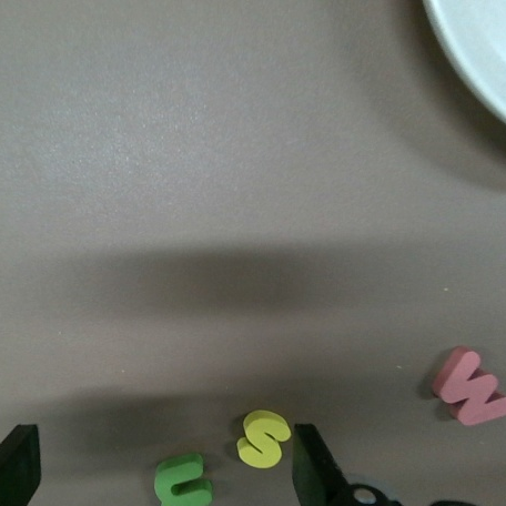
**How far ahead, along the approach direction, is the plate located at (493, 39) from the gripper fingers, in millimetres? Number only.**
12

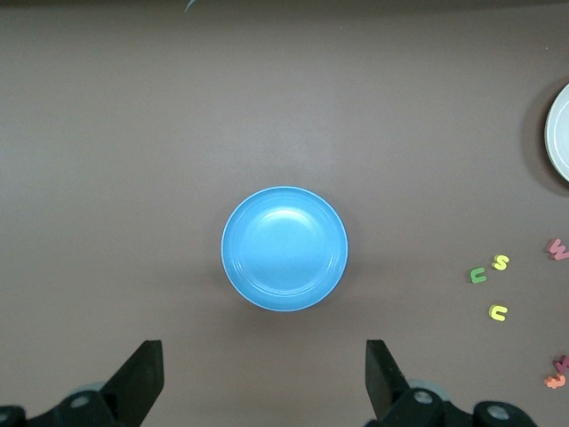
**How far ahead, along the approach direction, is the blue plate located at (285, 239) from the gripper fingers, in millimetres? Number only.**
392

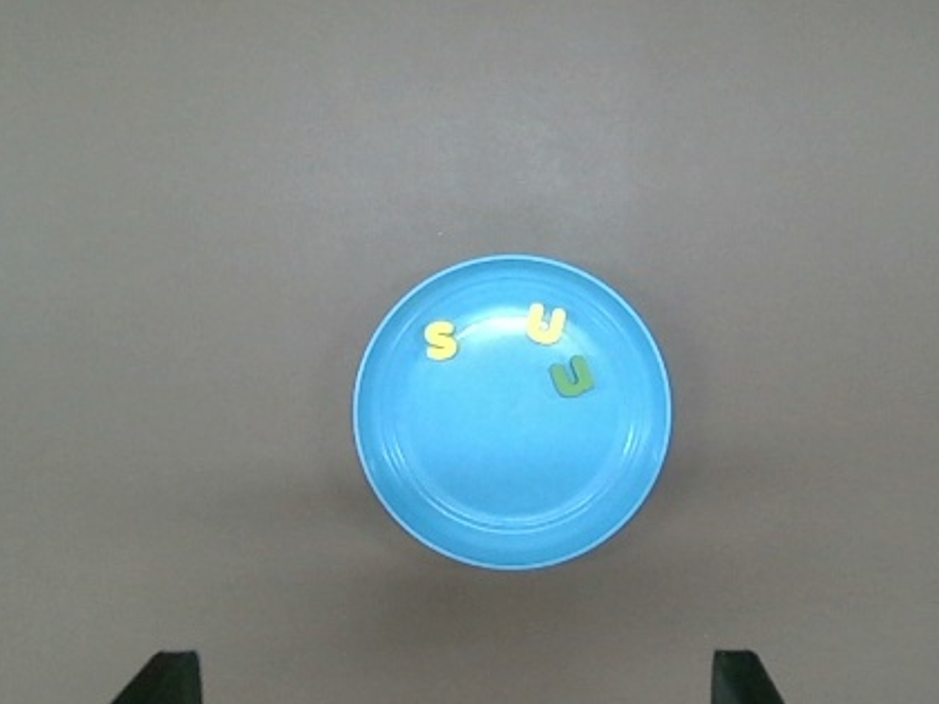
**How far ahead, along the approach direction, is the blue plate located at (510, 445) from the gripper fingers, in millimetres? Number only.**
393

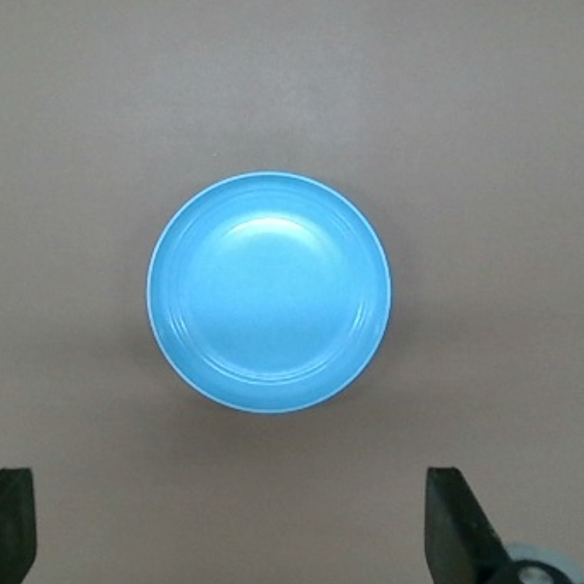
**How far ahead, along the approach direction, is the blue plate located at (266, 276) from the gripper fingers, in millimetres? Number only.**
392

